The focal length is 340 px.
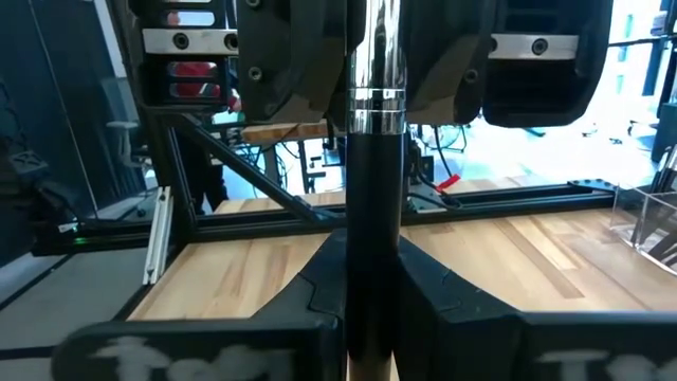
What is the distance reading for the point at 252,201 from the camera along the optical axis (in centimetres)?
72.7

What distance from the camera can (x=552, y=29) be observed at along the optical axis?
135 mm

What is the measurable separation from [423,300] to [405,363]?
0.024 meters

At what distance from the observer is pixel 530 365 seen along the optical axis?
0.125 feet

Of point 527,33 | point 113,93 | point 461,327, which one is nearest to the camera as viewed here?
point 461,327

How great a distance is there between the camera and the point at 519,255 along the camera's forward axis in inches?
18.10

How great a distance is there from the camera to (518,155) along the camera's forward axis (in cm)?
313.8

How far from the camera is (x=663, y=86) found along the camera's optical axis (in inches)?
128.80

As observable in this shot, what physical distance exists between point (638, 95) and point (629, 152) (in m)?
1.270

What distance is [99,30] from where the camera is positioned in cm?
270.9

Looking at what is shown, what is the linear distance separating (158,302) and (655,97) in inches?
188.79

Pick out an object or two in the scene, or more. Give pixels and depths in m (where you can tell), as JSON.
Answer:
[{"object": "ferrule", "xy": [377, 64]}, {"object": "dark handle", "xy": [372, 243], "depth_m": 0.084}]

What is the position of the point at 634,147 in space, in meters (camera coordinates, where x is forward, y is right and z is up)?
(2.996, 2.622, 0.350)

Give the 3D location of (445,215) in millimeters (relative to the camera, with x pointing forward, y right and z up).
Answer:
(566, 180, -46)

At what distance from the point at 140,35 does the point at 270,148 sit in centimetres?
150.3

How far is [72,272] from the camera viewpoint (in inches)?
21.19

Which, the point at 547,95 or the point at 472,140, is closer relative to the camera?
the point at 547,95

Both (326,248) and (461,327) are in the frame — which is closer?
(461,327)
